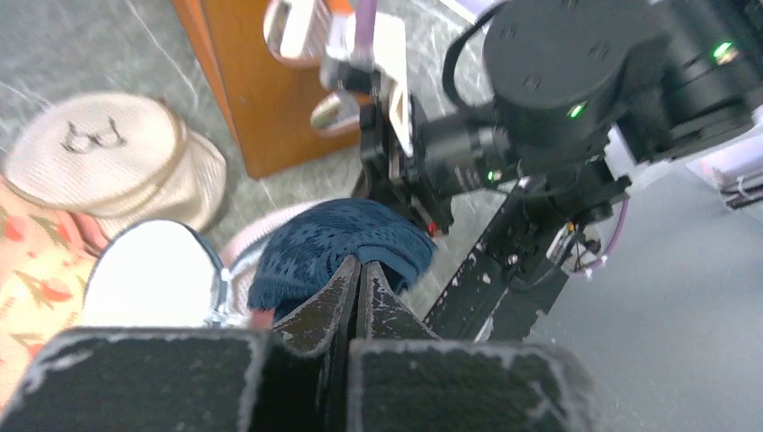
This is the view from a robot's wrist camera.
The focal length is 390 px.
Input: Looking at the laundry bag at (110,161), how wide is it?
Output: 20.7 cm
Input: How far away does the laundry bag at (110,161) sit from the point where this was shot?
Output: 39.9 cm
